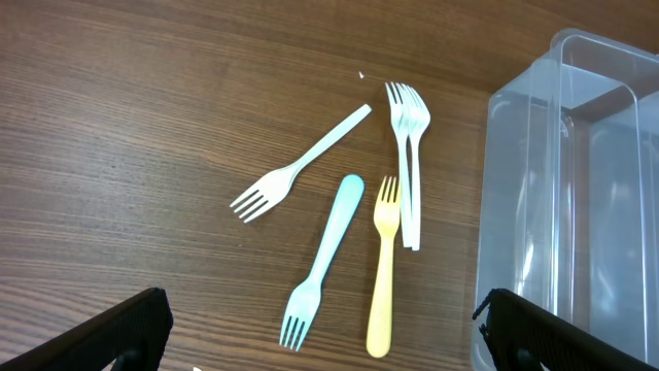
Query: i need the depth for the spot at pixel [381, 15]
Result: Approximately 360 millimeters.
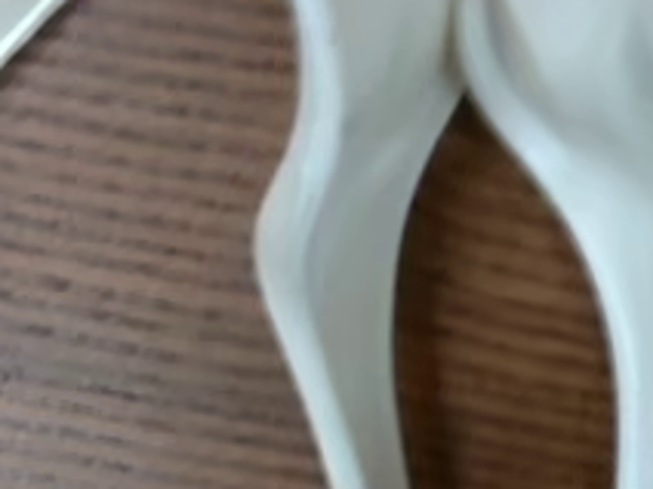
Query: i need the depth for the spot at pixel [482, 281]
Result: Approximately 81 millimeters.
